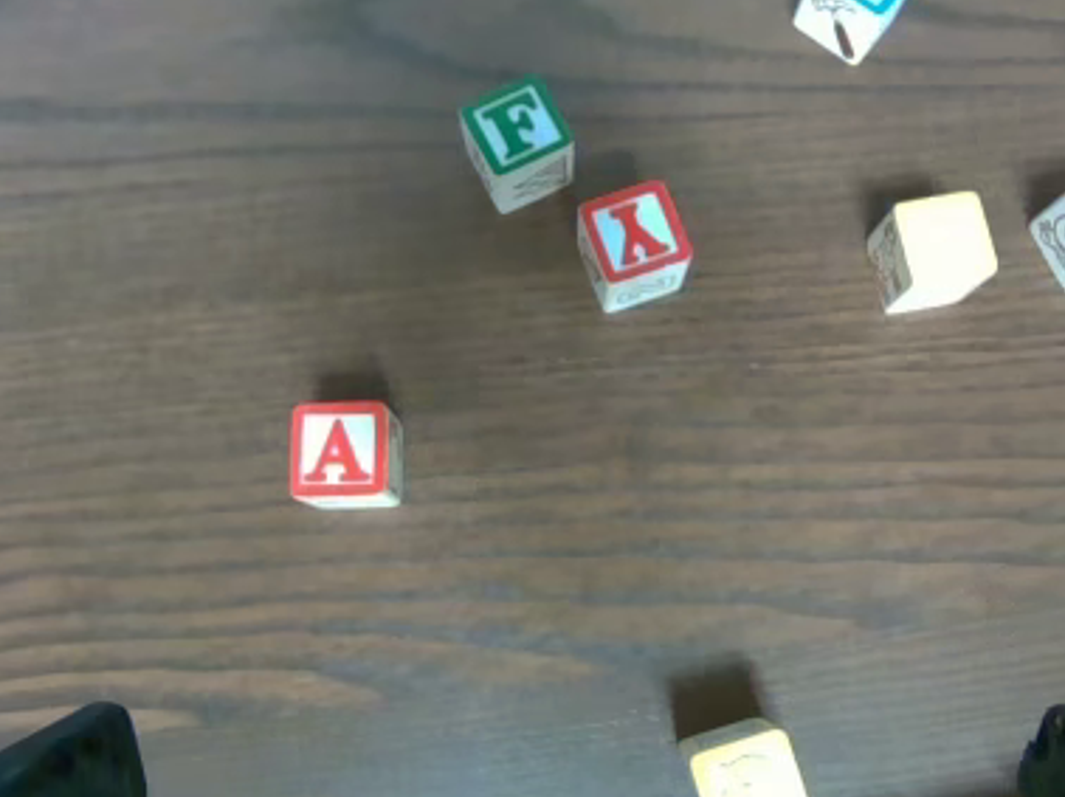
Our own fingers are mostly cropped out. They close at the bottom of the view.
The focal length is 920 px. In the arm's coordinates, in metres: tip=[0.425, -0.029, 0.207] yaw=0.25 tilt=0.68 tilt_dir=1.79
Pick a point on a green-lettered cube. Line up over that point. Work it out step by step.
Green-lettered cube: at (517, 128)
Where the gripper would land: (552, 678)
Offset right in the picture: about -0.015 m
Offset up in the picture: about 0.182 m
Picture right, in the arm's axes = (cos(yaw), sin(yaw)) = (cos(0.25), sin(0.25)) = (0.969, 0.247)
Picture up, in the arm's axes = (-sin(yaw), cos(yaw)) = (-0.247, 0.969)
Move = offset right * picture right + offset up * picture up = -0.015 * (0.969, 0.247) + 0.182 * (-0.247, 0.969) = (-0.059, 0.173) m
Goal = tip + move = (0.425, -0.029) + (-0.059, 0.173) = (0.366, 0.144) m
Distance to move = sqrt((-0.059)^2 + 0.173^2) = 0.183 m
Lined up already (within 0.02 m)? 0.183 >= 0.02, so no
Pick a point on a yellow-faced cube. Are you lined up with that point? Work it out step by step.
Yellow-faced cube: at (742, 756)
Where the gripper would land: (552, 678)
Offset right in the picture: about 0.056 m
Offset up in the picture: about -0.022 m
Picture right, in the arm's axes = (cos(yaw), sin(yaw)) = (cos(0.25), sin(0.25)) = (0.969, 0.247)
Picture up, in the arm's axes = (-sin(yaw), cos(yaw)) = (-0.247, 0.969)
Move = offset right * picture right + offset up * picture up = 0.056 * (0.969, 0.247) + (-0.022) * (-0.247, 0.969) = (0.060, -0.007) m
Goal = tip + move = (0.425, -0.029) + (0.060, -0.007) = (0.485, -0.036) m
Distance to move = sqrt(0.060^2 + (-0.007)^2) = 0.060 m
Lined up (within 0.02 m)? 0.060 >= 0.02, so no
